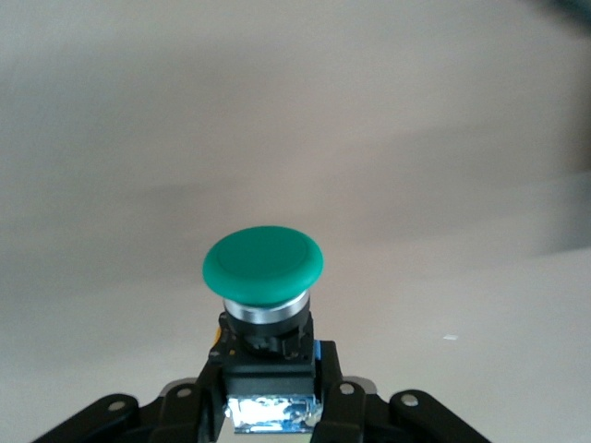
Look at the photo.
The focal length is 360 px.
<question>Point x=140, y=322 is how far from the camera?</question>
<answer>Around 291 millimeters.</answer>
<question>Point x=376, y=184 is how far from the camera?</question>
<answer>Around 232 millimeters.</answer>
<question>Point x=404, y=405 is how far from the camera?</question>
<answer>Around 105 millimeters.</answer>
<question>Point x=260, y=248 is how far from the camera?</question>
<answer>Around 118 millimeters.</answer>
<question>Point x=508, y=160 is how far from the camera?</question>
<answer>Around 228 millimeters.</answer>
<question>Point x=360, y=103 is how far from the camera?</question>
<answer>Around 203 millimeters.</answer>
